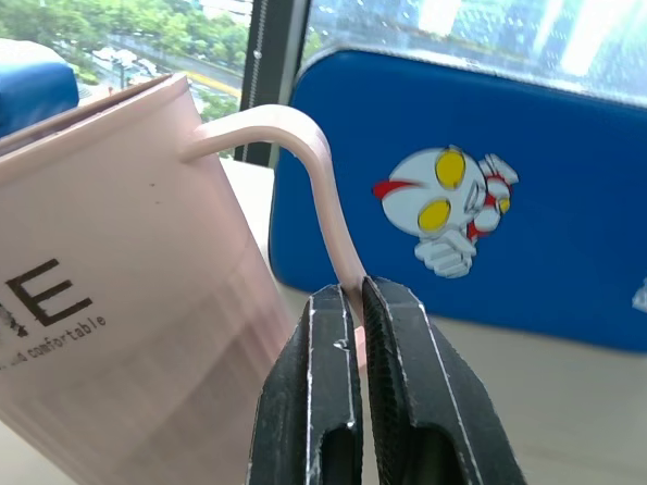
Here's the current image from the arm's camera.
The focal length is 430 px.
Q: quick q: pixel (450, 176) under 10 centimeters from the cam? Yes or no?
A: no
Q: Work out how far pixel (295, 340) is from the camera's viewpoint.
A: about 7.4 centimeters
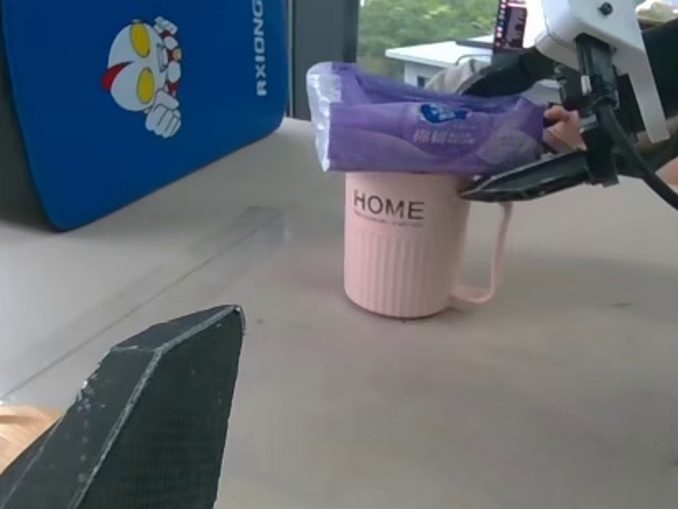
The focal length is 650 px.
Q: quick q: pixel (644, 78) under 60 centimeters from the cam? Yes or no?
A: yes
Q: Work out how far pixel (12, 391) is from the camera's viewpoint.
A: about 31.9 centimeters
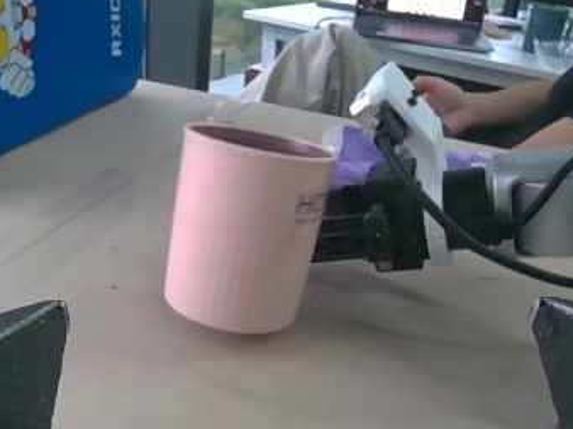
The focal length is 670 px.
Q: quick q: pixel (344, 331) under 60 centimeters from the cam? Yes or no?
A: yes
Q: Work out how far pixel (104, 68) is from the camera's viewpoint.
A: about 61.9 centimeters
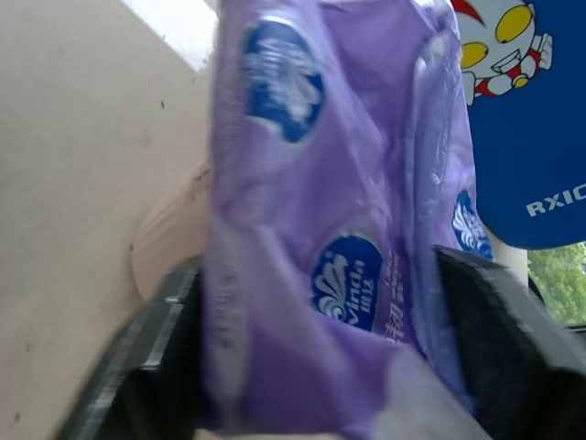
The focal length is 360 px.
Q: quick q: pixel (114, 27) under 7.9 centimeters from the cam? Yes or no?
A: no
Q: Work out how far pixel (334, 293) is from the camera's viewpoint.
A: about 8.4 centimeters
